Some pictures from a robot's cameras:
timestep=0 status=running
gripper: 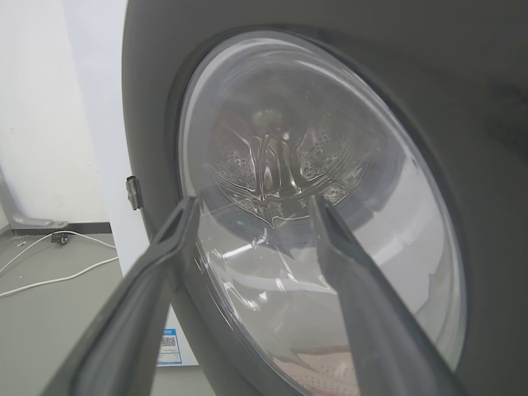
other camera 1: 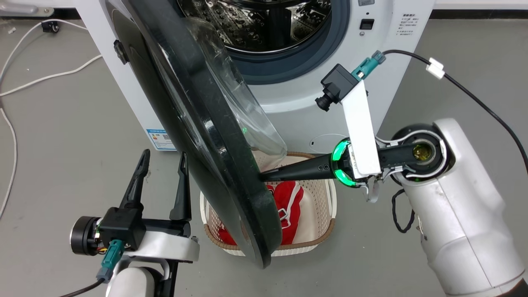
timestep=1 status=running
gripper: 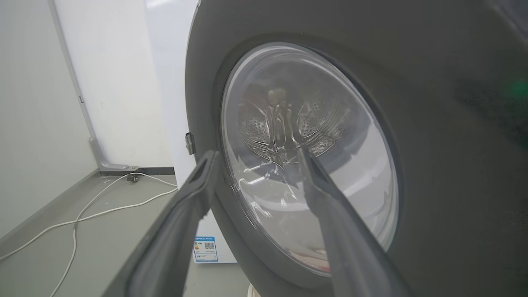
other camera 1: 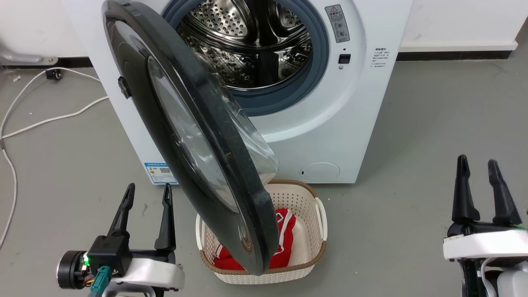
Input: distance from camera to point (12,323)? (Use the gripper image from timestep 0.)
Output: 29.2 inches.
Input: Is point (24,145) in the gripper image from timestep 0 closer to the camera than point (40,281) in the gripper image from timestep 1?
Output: No.
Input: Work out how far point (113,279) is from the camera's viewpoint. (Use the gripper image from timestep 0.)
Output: 35.4 inches.
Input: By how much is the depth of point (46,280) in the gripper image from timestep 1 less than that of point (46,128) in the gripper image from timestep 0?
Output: 12.8 inches.
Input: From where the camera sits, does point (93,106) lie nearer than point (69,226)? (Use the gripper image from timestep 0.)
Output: Yes.
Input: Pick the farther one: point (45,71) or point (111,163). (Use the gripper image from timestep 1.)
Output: Point (111,163).
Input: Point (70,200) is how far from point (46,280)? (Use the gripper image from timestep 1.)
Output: 17.4 inches.
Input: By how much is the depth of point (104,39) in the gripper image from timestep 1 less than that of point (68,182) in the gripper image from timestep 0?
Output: 5.3 inches.
